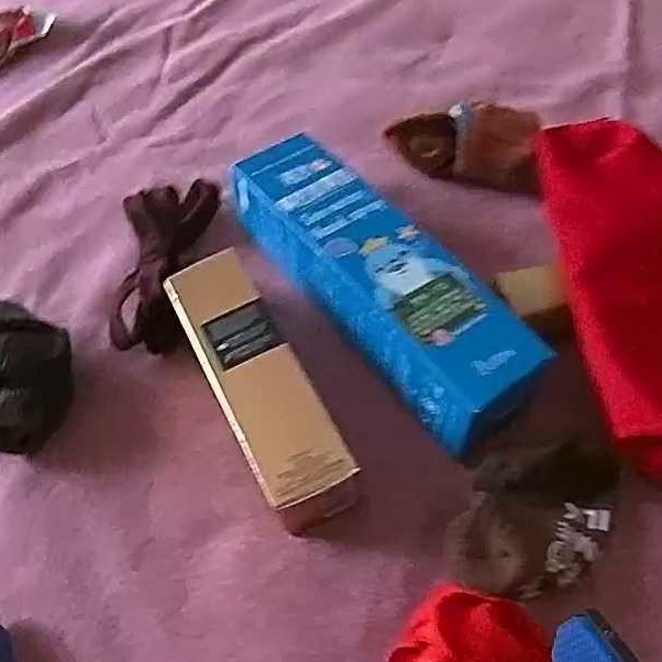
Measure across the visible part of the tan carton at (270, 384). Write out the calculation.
Actual size ≈ 3.7 cm
Edges: (221, 411), (303, 366)
Size in the image = √((303 − 221)² + (411 − 366)²) = 94 px
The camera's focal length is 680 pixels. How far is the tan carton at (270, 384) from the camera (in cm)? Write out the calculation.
Distance = focal length × actual size / size in the image = 680 × 3.7 / 94 = 26.8 cm
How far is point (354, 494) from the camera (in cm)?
26.8
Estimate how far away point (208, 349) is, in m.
0.278
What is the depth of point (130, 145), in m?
0.391
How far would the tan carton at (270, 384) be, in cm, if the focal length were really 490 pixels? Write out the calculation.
Distance = focal length × actual size / size in the image = 490 × 3.7 / 94 = 19.3 cm
